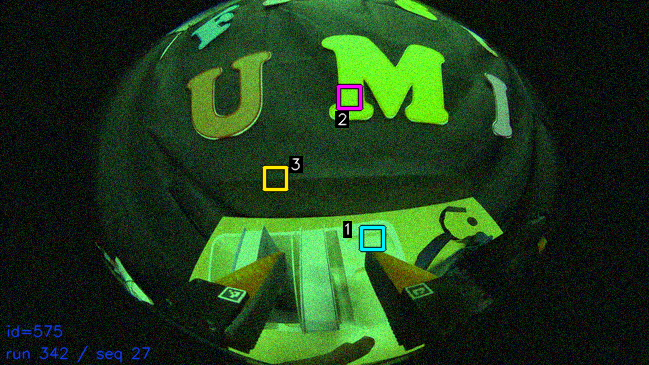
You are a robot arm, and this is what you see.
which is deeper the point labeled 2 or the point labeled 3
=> The point labeled 3.
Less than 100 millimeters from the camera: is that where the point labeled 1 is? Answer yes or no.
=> No.
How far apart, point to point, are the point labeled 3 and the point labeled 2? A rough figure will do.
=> 316 millimeters.
